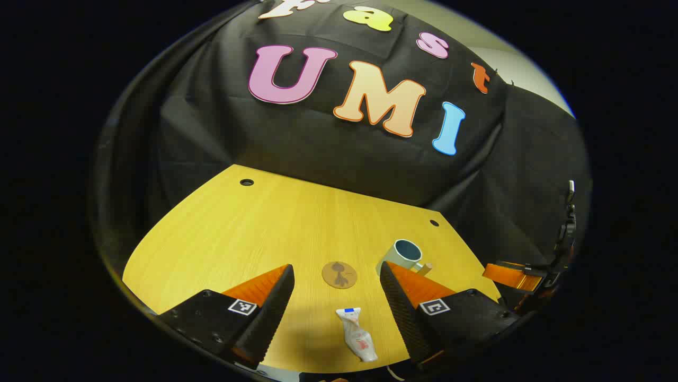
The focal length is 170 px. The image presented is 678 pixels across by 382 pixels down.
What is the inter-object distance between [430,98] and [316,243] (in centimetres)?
78.7

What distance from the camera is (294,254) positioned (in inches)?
13.76

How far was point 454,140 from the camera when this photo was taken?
0.65 m

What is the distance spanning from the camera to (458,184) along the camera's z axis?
78.8 centimetres

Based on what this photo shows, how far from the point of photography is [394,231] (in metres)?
0.57

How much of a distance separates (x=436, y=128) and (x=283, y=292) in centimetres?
83.3

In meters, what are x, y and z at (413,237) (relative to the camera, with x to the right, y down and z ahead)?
(0.269, 0.170, 0.563)

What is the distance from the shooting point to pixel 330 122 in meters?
0.59

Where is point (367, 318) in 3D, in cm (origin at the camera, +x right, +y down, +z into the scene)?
(5.3, 26.5, 24.2)

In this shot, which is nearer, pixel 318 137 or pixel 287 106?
pixel 287 106

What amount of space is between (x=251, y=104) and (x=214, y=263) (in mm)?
608

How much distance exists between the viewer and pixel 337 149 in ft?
2.17

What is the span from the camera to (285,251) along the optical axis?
1.150 feet

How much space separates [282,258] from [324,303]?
0.14 m

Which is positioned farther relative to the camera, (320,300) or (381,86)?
(381,86)

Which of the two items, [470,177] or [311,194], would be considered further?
[470,177]

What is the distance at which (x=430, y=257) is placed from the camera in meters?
0.47

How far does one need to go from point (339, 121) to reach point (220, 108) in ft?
1.61

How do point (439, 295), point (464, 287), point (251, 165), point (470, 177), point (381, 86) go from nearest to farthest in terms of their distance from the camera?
point (439, 295) → point (464, 287) → point (381, 86) → point (251, 165) → point (470, 177)

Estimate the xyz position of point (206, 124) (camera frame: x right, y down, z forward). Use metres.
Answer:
(-0.532, -0.323, 0.460)

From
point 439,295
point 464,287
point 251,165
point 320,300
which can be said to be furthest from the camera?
point 251,165

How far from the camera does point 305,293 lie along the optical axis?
26.7 centimetres

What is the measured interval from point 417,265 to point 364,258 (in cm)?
14.0
